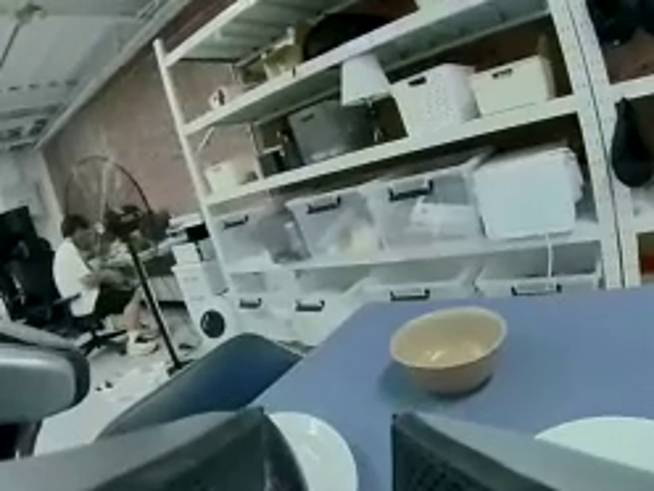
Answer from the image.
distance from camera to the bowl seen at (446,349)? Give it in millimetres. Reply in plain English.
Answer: The distance from the camera to the bowl seen at (446,349) is 426 mm.
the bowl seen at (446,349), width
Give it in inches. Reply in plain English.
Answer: The bowl seen at (446,349) has a width of 4.4 in.
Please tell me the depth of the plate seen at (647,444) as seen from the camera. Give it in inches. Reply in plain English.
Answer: Looking through the camera, the plate seen at (647,444) is about 8.3 in away.
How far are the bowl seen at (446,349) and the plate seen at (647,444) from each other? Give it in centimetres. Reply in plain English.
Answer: The real-world distance between the bowl seen at (446,349) and the plate seen at (647,444) is approximately 23.2 cm.
